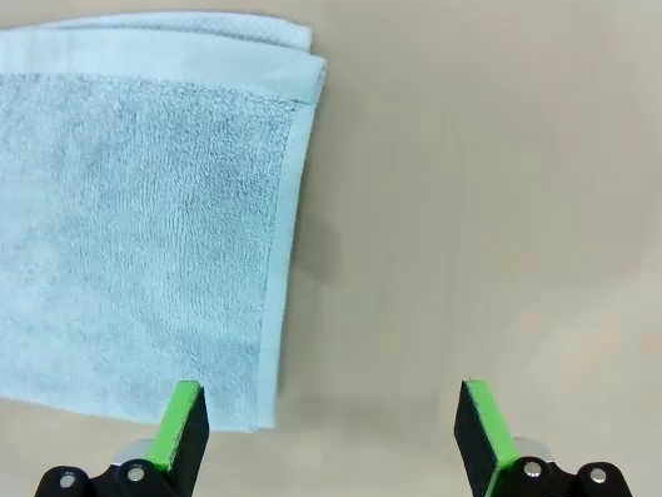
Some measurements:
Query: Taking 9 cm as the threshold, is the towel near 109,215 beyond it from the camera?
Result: yes
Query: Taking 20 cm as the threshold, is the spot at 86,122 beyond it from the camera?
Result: no
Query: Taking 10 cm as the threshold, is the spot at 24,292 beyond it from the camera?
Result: yes
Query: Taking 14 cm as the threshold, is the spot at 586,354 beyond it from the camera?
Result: yes
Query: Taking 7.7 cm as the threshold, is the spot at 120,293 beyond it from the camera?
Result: yes
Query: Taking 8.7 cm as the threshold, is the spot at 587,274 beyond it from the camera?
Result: yes
